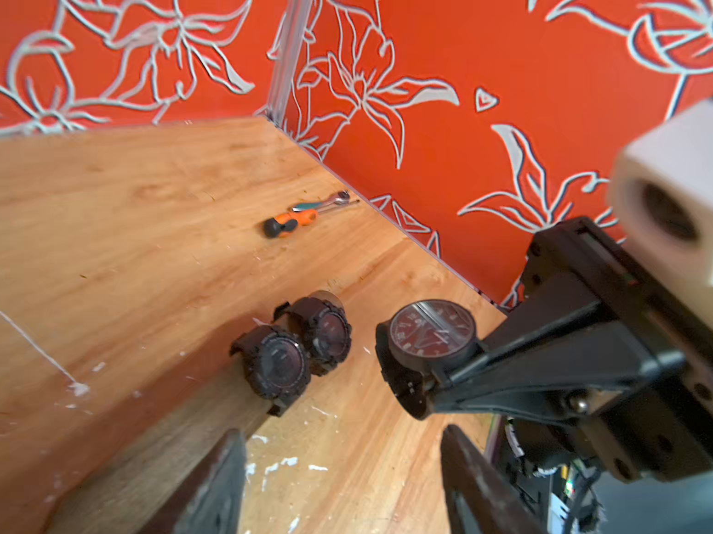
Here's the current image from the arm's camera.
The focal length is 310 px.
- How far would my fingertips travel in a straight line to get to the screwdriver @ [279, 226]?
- Approximately 400 millimeters.
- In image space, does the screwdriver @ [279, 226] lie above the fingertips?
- Yes.
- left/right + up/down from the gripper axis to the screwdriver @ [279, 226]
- 89 millimeters to the left, 73 millimeters down.
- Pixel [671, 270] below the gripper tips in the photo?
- No.
